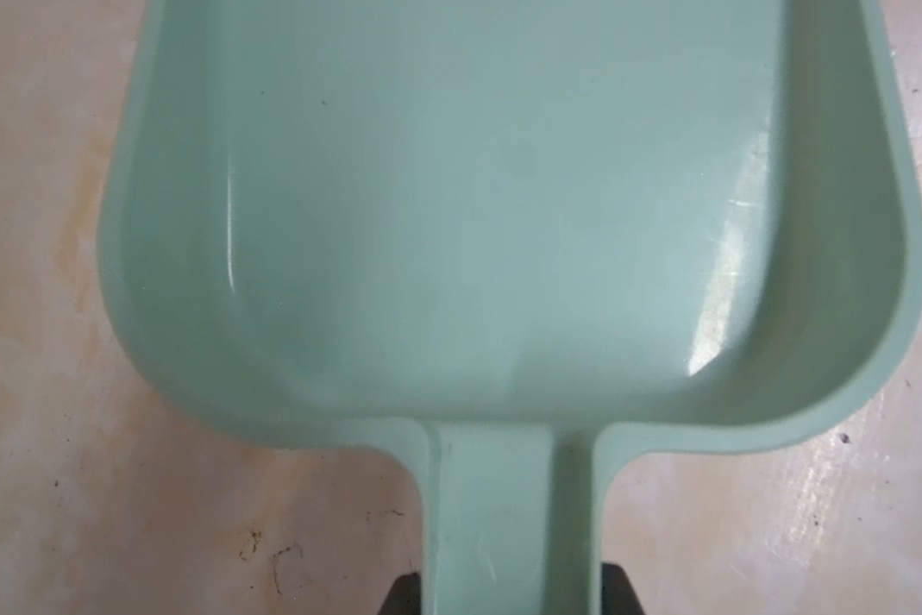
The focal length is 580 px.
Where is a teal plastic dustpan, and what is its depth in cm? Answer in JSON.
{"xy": [516, 226], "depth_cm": 12.5}
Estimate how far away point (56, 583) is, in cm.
19.7
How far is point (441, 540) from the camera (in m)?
0.08
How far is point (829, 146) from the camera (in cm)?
11.7
